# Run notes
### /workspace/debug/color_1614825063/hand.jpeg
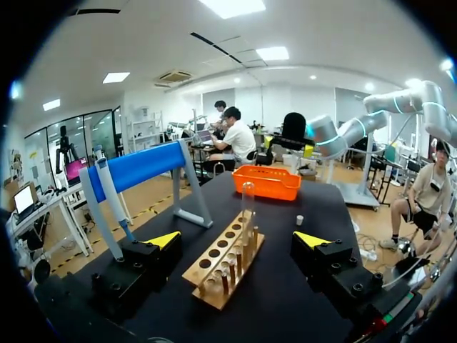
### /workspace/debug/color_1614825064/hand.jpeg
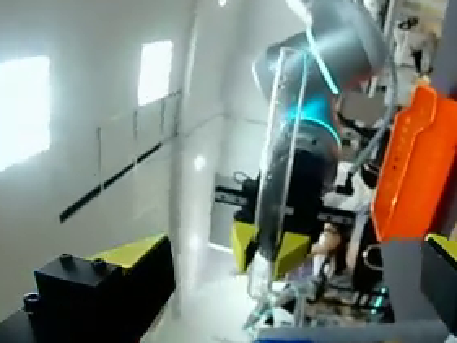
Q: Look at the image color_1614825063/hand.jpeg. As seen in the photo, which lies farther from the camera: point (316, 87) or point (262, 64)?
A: Point (316, 87)
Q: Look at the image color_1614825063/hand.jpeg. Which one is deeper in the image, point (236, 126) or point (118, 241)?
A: Point (236, 126)
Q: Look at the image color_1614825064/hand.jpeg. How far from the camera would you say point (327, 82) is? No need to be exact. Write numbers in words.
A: Forty-three centimetres
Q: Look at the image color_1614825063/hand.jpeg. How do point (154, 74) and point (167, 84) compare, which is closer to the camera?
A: Point (154, 74)
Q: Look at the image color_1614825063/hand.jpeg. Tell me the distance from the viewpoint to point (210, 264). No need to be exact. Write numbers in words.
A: Twenty-five centimetres
